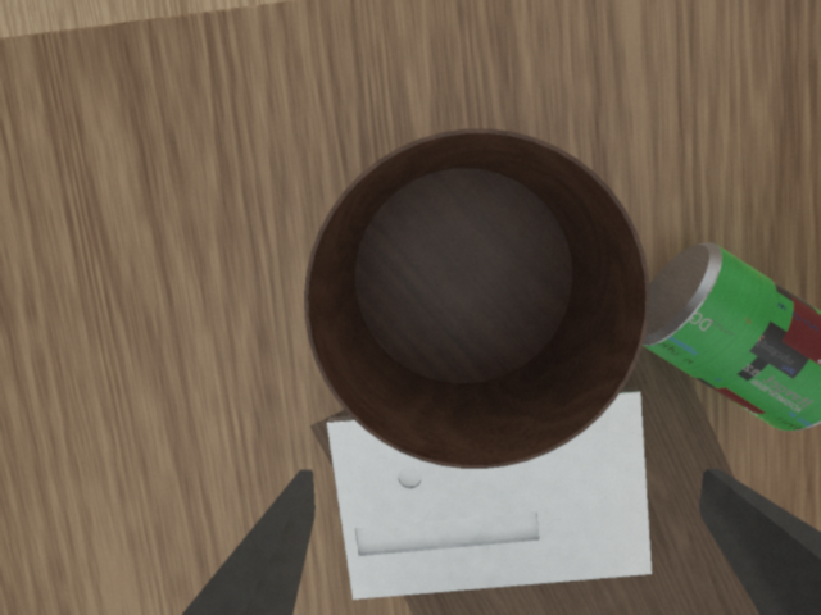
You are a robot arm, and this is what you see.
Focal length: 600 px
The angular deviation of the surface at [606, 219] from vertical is 2°.
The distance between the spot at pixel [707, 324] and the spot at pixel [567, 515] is 17 centimeters.
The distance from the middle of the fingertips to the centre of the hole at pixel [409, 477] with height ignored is 13 centimeters.
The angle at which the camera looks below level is 81°.
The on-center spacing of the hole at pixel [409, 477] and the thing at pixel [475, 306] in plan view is 15 centimeters.
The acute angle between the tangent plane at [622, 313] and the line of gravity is 2°.
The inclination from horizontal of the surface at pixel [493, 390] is 84°.
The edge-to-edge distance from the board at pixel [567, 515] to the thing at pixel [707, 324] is 3 centimeters.
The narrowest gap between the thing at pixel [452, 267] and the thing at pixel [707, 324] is 3 centimeters.
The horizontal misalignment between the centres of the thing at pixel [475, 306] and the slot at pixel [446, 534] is 18 centimeters.
